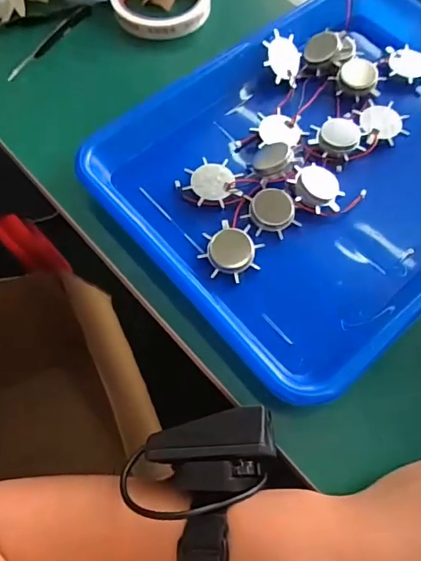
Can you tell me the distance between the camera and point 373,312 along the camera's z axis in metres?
0.29

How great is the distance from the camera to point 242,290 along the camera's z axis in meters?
0.30

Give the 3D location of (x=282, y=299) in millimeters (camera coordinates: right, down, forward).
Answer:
(50, 13, 303)

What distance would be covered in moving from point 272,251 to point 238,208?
4.2cm

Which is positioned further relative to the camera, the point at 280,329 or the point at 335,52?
the point at 335,52

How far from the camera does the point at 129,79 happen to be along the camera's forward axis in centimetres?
46.0

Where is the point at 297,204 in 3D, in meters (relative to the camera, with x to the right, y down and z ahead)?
(0.064, -0.056, 0.322)

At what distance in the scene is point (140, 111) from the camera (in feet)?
1.12

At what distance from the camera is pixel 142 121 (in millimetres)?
341

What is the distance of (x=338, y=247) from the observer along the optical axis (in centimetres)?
31.5

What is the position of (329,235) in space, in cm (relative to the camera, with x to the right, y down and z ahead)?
(8.7, -3.2, 32.1)

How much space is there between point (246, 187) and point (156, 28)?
0.19 metres

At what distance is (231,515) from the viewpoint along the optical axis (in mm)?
225

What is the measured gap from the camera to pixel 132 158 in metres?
0.34

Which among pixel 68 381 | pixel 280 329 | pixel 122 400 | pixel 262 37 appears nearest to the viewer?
pixel 280 329

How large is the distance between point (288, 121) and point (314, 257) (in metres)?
0.12

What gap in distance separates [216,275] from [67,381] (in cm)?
90.8

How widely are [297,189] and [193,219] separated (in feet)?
0.27

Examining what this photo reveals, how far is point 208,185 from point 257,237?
54mm

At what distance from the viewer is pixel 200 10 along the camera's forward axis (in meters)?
0.41

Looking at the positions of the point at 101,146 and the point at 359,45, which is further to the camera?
the point at 359,45

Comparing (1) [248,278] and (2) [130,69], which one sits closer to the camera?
(1) [248,278]

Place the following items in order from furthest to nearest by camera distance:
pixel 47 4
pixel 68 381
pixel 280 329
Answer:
pixel 68 381 > pixel 47 4 > pixel 280 329
